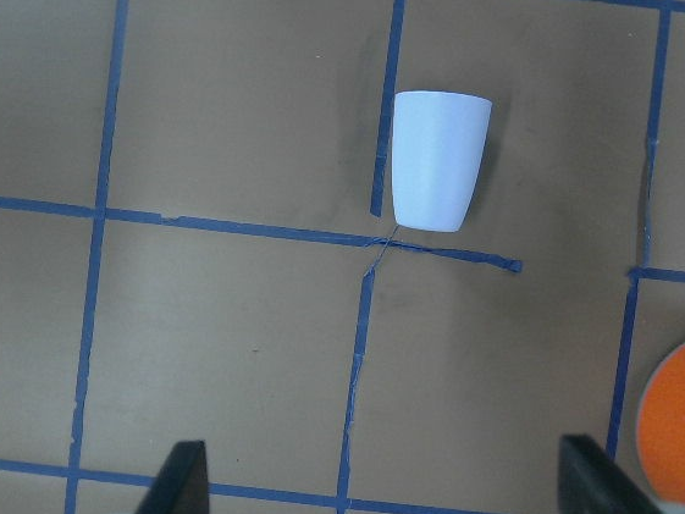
What's the camera depth reading for the spot at pixel column 131, row 72? Reply in plain English.
Its depth is about 0.495 meters.
From the camera, how far is the spot at pixel column 348, row 269? Reply in plain English.
About 0.505 meters.
How far does the camera sit from the spot at pixel column 476, row 391? Reply in plain English.
I'd estimate 0.511 meters.
Check whether the distance from the camera to the spot at pixel column 199, row 388 exceeds 0.2 meters.
yes
I want to know how far the spot at pixel column 114, row 253 is from the spot at pixel column 231, row 359. Reply in plain English.
That's roughly 0.141 meters.
Find the distance between the spot at pixel column 517, row 480 and the camera. Reply in plain English.
0.515 meters or so.
What's the depth to the spot at pixel column 114, row 253? Reply in plain English.
0.502 meters or so.
